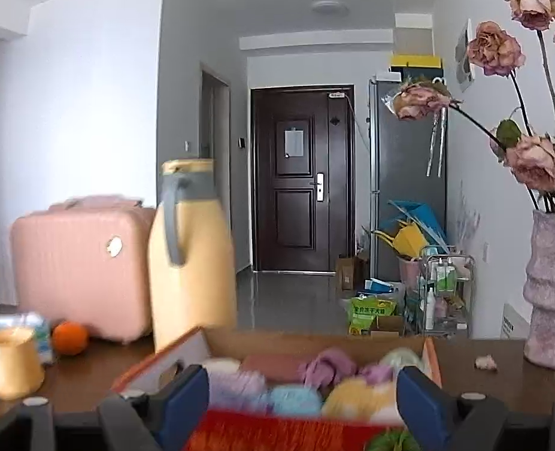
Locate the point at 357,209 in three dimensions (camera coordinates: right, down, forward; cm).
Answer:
(87.9, -18.3, 489.5)

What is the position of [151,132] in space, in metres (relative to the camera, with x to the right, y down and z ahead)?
(-0.879, -0.658, 2.977)

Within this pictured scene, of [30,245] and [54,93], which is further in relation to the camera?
[54,93]

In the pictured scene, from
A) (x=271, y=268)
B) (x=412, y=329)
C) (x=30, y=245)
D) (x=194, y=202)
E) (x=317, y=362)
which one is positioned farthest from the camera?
(x=271, y=268)

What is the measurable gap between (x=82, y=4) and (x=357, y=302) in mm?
3140

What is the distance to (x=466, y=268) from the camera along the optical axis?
6.867 ft

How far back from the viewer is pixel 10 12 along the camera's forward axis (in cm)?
294.3

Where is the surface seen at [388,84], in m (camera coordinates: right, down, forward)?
(0.801, -1.051, 3.097)

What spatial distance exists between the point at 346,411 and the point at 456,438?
393 mm

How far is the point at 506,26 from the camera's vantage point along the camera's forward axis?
1.428 metres

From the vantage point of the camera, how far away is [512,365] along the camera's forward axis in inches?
23.59

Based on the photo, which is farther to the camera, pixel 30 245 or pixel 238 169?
pixel 238 169

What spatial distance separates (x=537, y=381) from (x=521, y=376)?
0.092ft

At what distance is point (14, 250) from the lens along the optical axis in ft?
2.477

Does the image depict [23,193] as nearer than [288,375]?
No

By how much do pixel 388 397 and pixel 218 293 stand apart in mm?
332

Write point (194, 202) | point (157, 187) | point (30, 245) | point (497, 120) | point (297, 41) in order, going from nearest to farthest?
point (194, 202) < point (30, 245) < point (497, 120) < point (157, 187) < point (297, 41)

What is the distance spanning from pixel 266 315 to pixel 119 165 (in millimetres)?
1666

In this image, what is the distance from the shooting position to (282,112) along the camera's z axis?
5025 mm

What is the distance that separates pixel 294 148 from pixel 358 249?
133.7 cm

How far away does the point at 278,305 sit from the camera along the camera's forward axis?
3846 millimetres

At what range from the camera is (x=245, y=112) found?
195.78 inches

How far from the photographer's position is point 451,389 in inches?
21.39
